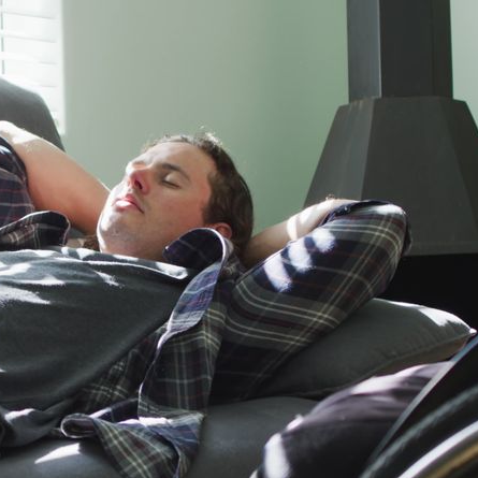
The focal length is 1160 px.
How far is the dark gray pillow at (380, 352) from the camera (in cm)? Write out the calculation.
Edges: (260, 394), (472, 327)
Actual size ~ 31.1 cm
Size in pixels = sqrt((472 - 260)**2 + (394 - 327)**2) = 222 px
Distance from the camera = focal length * actual size / size in pixels = 1160 * 31.1 / 222 = 162.5 cm
